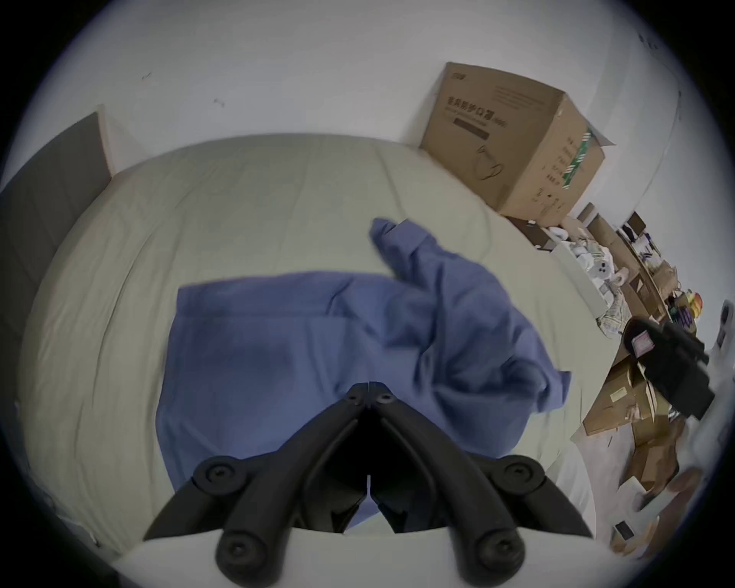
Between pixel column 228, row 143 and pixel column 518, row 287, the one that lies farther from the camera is pixel column 228, row 143.
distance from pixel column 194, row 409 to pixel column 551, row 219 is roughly 120 centimeters
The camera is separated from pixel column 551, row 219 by 69 centimeters.
